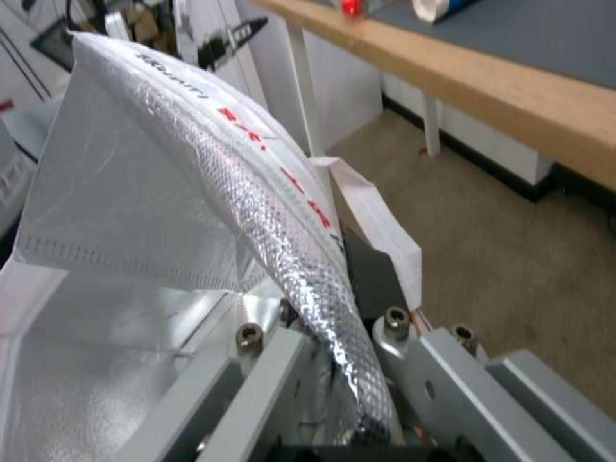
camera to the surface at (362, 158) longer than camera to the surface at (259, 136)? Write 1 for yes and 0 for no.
1
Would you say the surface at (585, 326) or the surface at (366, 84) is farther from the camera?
The surface at (366, 84) sits farther back.
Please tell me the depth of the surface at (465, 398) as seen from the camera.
I'd estimate 6.8 centimeters.
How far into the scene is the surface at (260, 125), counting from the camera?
Somewhere near 14.2 centimeters.
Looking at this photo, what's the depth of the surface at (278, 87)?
The depth is 150.1 centimeters.
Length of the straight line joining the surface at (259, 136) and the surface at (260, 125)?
Looks like 1.2 centimeters.
